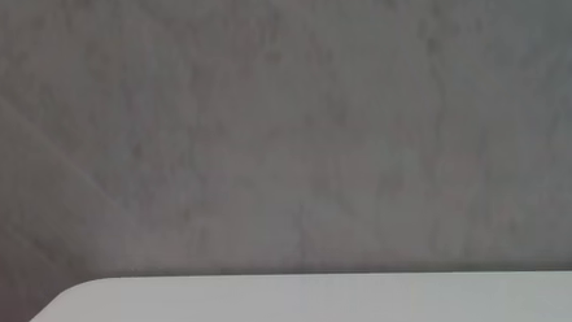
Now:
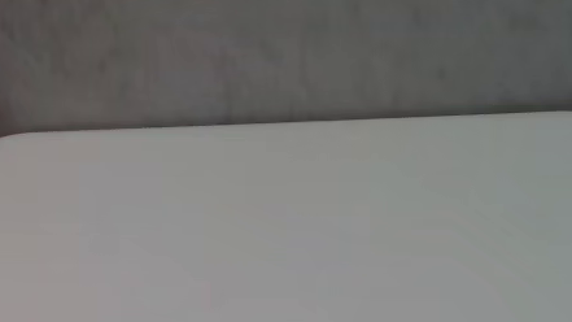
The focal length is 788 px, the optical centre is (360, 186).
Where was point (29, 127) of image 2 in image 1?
[111, 271]
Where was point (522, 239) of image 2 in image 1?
out of view
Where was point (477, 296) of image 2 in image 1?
out of view
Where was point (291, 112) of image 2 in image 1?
[362, 262]
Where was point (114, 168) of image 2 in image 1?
[193, 316]
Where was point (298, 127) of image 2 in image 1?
[370, 278]
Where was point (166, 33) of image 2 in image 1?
[248, 185]
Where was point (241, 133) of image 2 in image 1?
[315, 282]
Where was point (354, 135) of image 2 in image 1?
[426, 288]
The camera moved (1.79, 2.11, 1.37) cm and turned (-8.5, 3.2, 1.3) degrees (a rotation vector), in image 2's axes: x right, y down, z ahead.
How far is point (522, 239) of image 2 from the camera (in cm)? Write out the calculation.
Same point in image 1: out of view, so can't triangulate
Depth: about 37.2 cm
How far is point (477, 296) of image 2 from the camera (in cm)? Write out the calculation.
Same point in image 1: out of view, so can't triangulate
Depth: about 33.6 cm
